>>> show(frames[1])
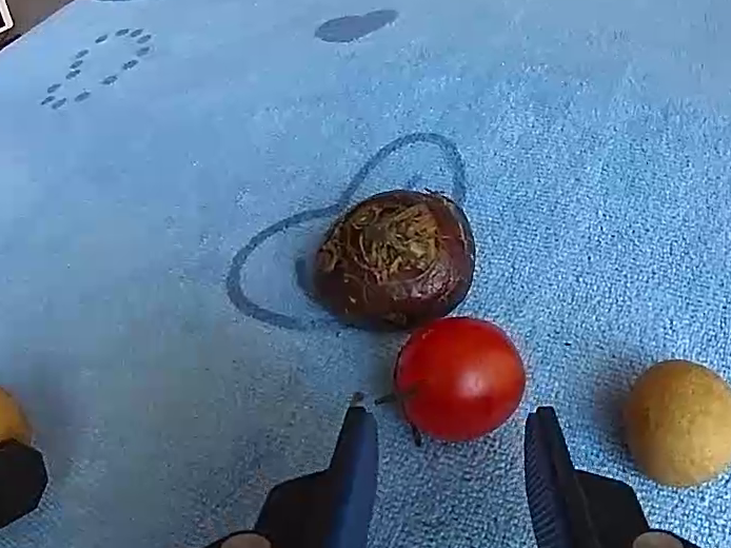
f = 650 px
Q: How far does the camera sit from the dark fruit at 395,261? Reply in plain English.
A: The dark fruit at 395,261 sits 0.156 m from the camera.
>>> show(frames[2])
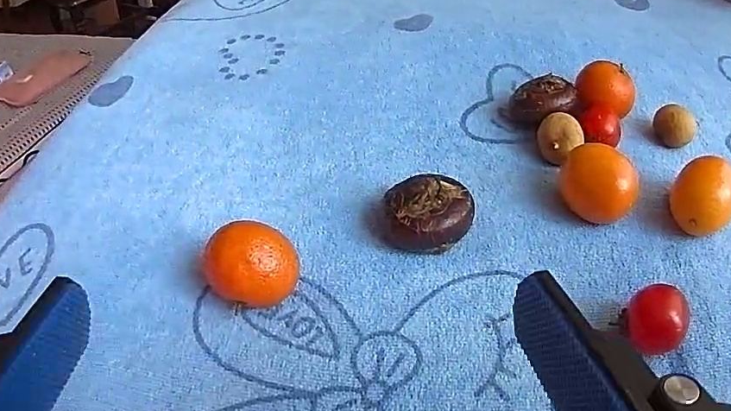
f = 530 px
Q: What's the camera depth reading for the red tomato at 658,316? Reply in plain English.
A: The red tomato at 658,316 appears at a camera distance of 0.159 m.
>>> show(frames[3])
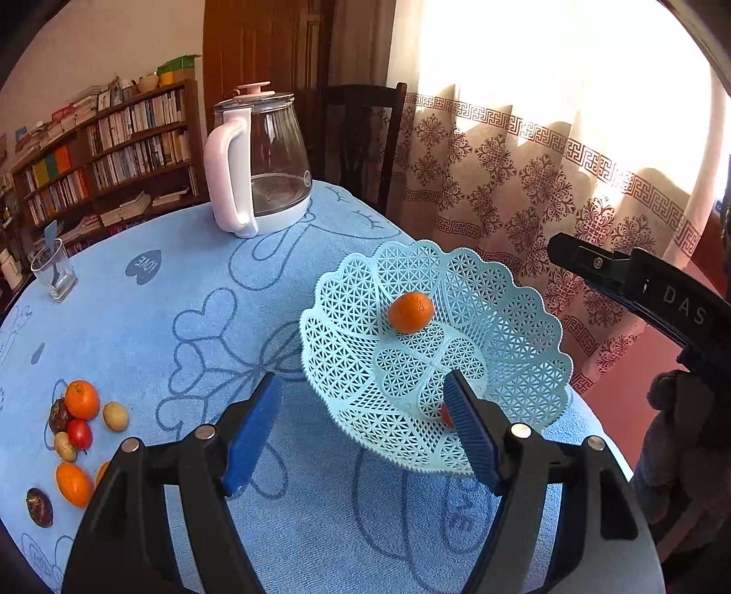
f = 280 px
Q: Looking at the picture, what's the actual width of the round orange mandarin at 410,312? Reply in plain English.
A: From the image, the width of the round orange mandarin at 410,312 is estimated at 0.041 m.
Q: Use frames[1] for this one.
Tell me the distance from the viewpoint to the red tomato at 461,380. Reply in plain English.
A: In camera coordinates, the red tomato at 461,380 has a depth of 0.134 m.
